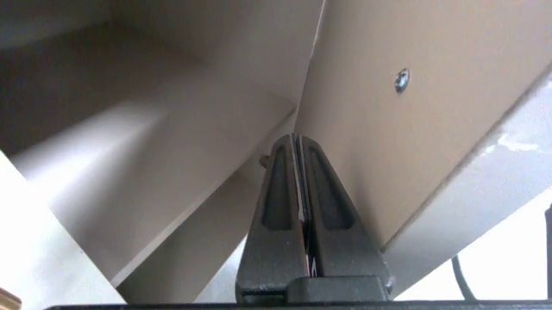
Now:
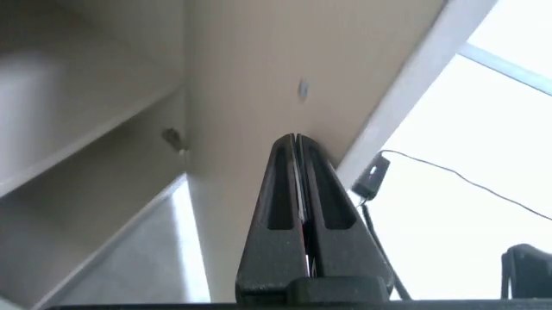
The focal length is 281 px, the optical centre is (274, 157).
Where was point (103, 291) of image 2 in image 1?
out of view
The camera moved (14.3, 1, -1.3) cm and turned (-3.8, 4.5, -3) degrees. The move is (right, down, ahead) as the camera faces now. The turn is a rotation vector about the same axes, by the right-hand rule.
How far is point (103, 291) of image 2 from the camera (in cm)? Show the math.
Match in image 1: out of view, so can't triangulate
Depth by eye ≈ 59.9 cm
